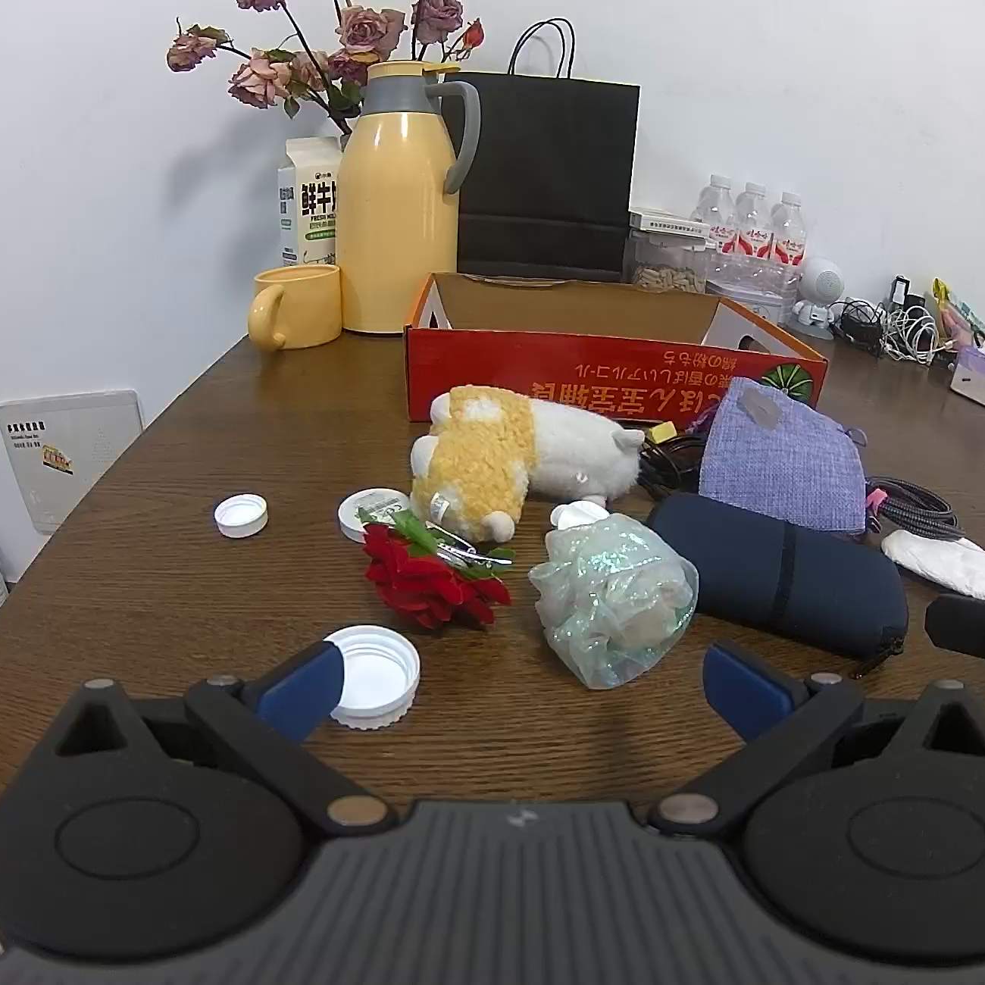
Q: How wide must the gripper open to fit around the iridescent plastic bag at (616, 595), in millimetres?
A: That'd be about 66 mm.
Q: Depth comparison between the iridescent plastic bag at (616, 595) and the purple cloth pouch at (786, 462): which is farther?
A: The purple cloth pouch is deeper.
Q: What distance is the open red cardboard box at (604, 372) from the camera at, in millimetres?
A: About 390 mm.
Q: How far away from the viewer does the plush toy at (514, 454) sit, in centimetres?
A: Depth: 28 cm.
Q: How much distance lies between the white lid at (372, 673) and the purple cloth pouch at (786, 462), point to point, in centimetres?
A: I'd say 25 cm.
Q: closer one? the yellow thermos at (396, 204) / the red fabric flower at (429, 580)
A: The red fabric flower, I think.
